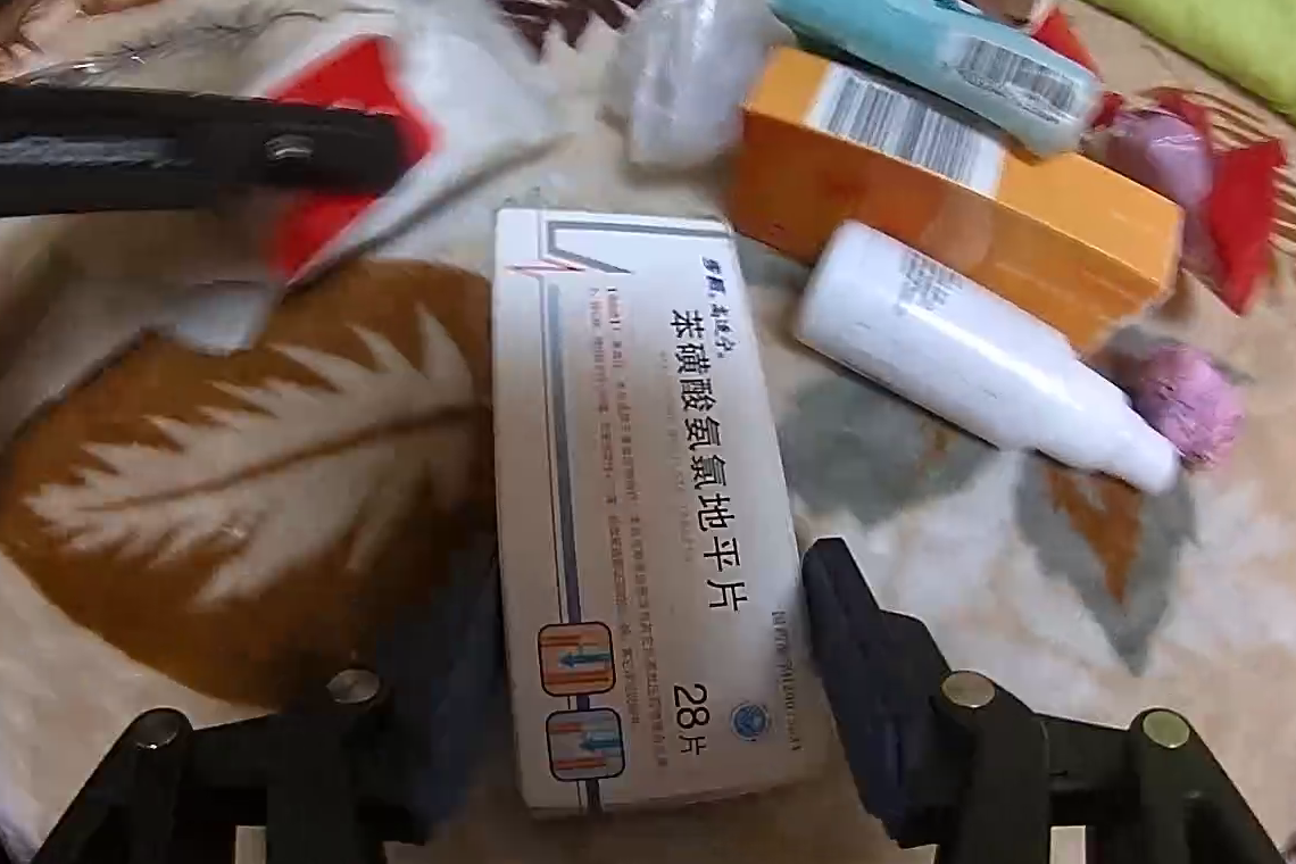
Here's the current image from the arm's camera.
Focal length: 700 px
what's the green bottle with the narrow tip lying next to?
the bottle with the narrow tip is actually white, and it's lying next to an orange box.
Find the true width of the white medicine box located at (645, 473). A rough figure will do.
2 inches
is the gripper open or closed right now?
the gripper is open, with its jaws apart on either side of a box.
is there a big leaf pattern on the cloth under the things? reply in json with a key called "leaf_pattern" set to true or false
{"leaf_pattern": true}
